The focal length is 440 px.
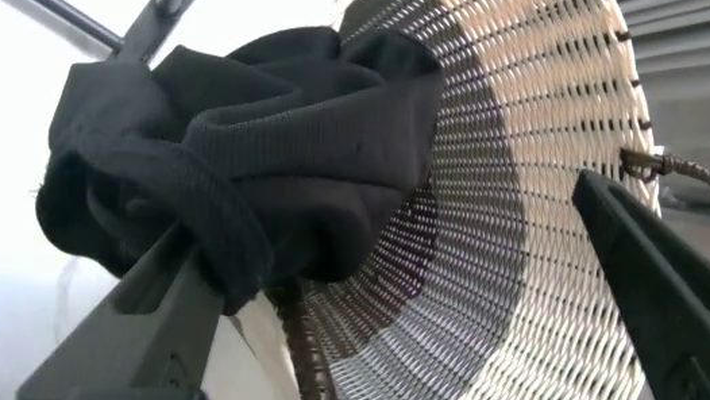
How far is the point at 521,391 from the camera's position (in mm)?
439

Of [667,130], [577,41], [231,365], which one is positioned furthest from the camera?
[667,130]

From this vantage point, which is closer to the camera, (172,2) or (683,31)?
(172,2)

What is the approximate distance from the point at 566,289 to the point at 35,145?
616 millimetres

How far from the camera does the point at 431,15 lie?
1.352 feet

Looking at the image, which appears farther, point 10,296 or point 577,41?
point 10,296

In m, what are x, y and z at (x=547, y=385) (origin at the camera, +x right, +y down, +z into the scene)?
(0.190, 0.183, 0.423)

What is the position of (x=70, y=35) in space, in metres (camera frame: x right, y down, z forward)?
(-0.331, -0.192, 0.518)

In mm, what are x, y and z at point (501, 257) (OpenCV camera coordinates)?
(174, 68, 512)

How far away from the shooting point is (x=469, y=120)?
47.9cm

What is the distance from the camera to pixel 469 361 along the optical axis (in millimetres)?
497

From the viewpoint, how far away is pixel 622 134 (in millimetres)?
348

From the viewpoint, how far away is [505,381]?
45.6 cm

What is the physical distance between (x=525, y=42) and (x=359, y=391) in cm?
42.6

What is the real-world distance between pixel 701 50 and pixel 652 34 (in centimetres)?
8.3

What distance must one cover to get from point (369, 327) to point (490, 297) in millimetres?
177

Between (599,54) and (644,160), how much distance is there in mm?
93

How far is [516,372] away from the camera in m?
0.454

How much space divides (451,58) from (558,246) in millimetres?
226

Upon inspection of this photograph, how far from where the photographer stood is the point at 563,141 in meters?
0.397

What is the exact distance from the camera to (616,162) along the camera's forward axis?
362 mm

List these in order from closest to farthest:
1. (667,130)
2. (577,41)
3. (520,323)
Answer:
(577,41), (520,323), (667,130)
